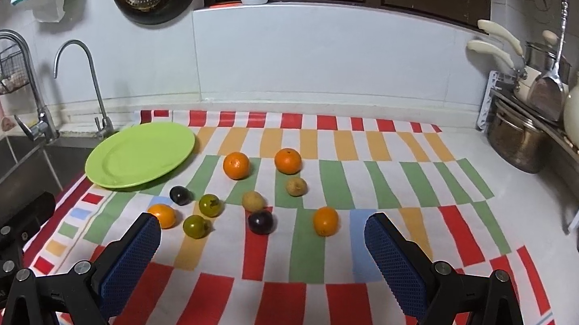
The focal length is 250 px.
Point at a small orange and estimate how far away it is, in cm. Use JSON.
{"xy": [286, 161], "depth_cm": 36.5}
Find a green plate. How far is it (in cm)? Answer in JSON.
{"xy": [141, 153], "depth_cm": 43.1}
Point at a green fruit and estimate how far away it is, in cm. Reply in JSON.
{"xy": [194, 226], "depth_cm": 26.5}
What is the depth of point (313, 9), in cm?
43.0
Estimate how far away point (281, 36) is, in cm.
46.5
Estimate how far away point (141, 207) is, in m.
0.32
